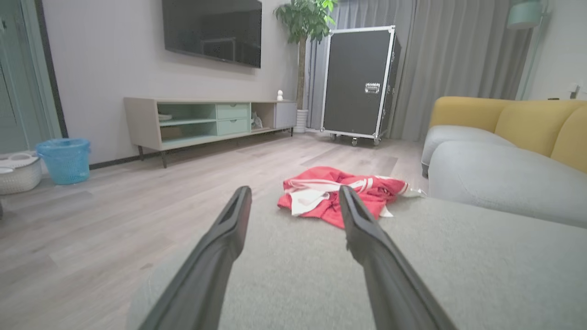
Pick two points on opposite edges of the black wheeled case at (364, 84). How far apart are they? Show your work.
Actual size ≈ 72.3 cm
Edge pixels: (325, 81), (387, 86)
Apparent size = √((387 − 325)² + (86 − 81)²) = 62 px
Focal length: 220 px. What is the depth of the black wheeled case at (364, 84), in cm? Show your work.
Distance = focal length × actual size / apparent size = 220 × 72.3 / 62 = 256.5 cm
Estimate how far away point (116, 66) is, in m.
1.560
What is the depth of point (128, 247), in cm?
84.3
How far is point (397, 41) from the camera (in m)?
2.549
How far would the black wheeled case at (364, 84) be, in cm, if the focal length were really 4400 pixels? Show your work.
Distance = focal length × actual size / apparent size = 4400 × 72.3 / 62 = 5131.0 cm
